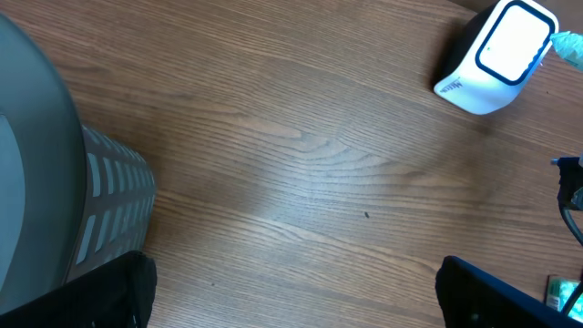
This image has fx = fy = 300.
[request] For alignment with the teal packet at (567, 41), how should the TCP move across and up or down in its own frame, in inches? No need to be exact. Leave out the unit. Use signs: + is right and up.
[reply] [11, 2]
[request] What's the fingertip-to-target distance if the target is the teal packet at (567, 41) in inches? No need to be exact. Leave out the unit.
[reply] 15
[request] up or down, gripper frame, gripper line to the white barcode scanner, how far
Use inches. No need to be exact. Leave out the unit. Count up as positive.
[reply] 2
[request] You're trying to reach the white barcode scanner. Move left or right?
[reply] right
